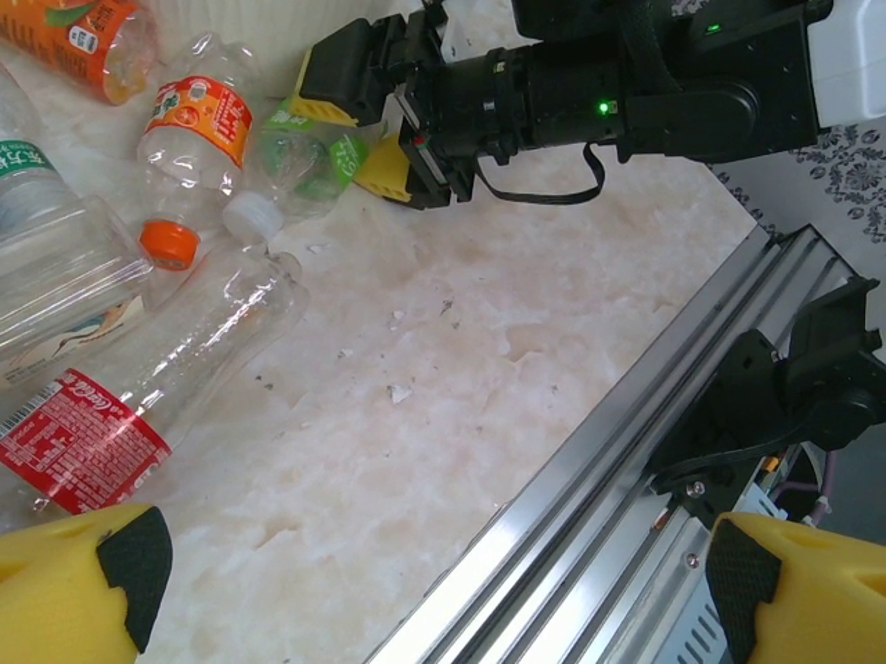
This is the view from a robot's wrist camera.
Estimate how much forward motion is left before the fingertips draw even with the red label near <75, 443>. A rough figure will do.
Approximately 11 centimeters
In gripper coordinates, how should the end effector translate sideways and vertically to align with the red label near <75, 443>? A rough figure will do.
Left 15 centimeters, down 7 centimeters
